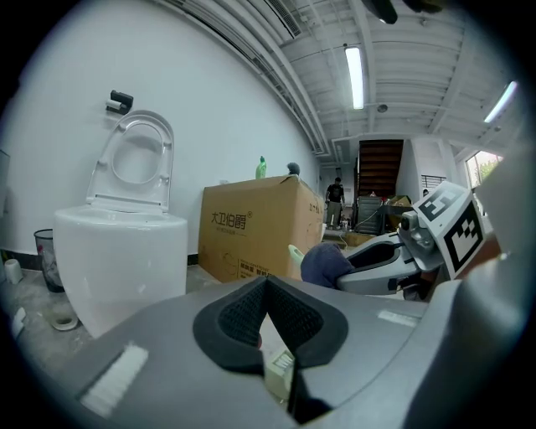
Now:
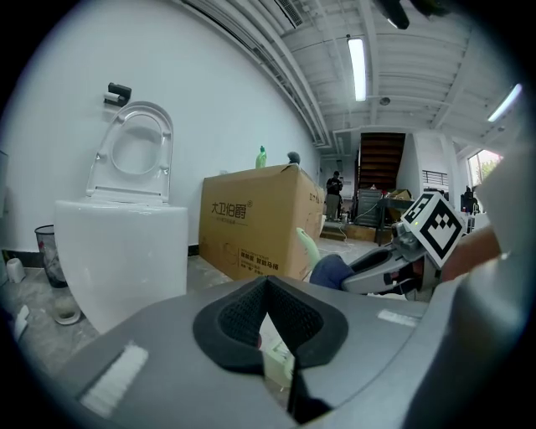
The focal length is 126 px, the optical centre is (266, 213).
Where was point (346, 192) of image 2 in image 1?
[346, 199]
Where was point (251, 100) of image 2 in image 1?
[251, 110]
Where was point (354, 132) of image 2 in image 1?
[353, 140]
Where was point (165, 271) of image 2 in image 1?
[164, 286]
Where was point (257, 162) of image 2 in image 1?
[257, 173]
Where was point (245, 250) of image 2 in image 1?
[245, 261]
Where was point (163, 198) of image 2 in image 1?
[163, 208]
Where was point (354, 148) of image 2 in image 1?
[353, 156]
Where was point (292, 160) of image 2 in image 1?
[292, 171]
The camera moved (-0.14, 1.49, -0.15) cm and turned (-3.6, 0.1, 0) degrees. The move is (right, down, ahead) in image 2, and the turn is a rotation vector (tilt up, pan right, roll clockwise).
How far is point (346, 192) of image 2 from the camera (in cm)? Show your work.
Match in image 1: (346, 199)
Lens distortion: too large to triangulate
Estimated depth ~ 394.6 cm
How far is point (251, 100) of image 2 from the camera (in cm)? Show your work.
Match in image 1: (251, 110)
Lens distortion: too large to triangulate
Estimated depth ~ 125.1 cm
